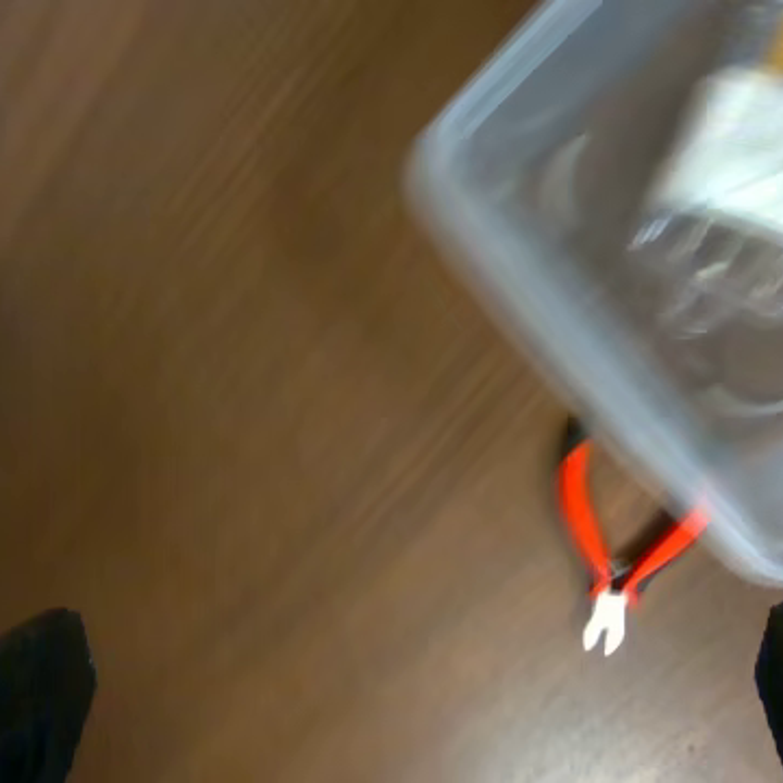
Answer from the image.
[request] From the wrist camera's view, if the gripper slides left, is it moving toward or away from the pliers at column 618, row 577?
1) toward
2) away from
[reply] 2)
[request] When laying out callouts, which side of the pliers at column 618, row 577, left or right, is farther from the gripper?
1) right
2) left
[reply] 1)
